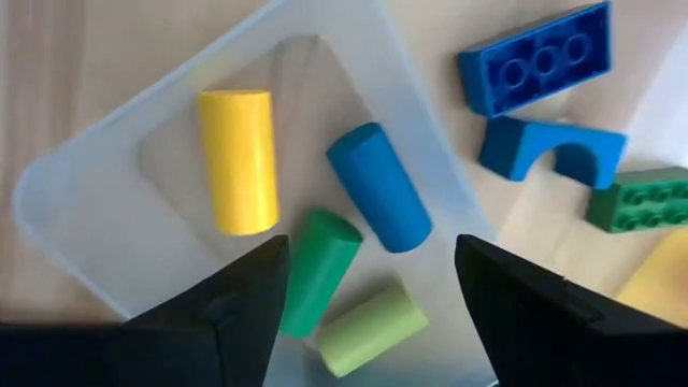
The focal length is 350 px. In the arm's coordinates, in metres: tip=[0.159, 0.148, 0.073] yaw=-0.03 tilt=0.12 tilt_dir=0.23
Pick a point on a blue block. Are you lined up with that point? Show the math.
Blue block: pixel (545, 57)
Where the gripper would land: (351, 193)
Gap right in the picture ~ 0.093 m
Gap up in the picture ~ 0.062 m
Picture right, in the arm's axes = (cos(yaw), sin(yaw)) = (cos(-0.03), sin(-0.03)) = (1.000, -0.030)
Picture up, in the arm's axes = (-sin(yaw), cos(yaw)) = (0.030, 1.000)
Move = gap right * picture right + gap up * picture up = 0.093 * (1.000, -0.030) + 0.062 * (0.030, 1.000) = (0.095, 0.059) m
Target = tip + move = (0.159, 0.148) + (0.095, 0.059) = (0.254, 0.207) m
Length of the move = sqrt(0.095**2 + 0.059**2) = 0.112 m
Lined up (within 0.02 m)? 0.112 >= 0.02, so no
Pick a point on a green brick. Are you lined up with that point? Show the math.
Green brick: pixel (643, 202)
Where the gripper would land: (351, 193)
Gap right in the picture ~ 0.175 m
Gap up in the picture ~ -0.016 m
Picture right, in the arm's axes = (cos(yaw), sin(yaw)) = (cos(-0.03), sin(-0.03)) = (1.000, -0.030)
Picture up, in the arm's axes = (-sin(yaw), cos(yaw)) = (0.030, 1.000)
Move = gap right * picture right + gap up * picture up = 0.175 * (1.000, -0.030) + (-0.016) * (0.030, 1.000) = (0.175, -0.021) m
Target = tip + move = (0.159, 0.148) + (0.175, -0.021) = (0.334, 0.127) m
Length of the move = sqrt(0.175**2 + (-0.021)**2) = 0.176 m
Lined up (within 0.02 m)? 0.176 >= 0.02, so no
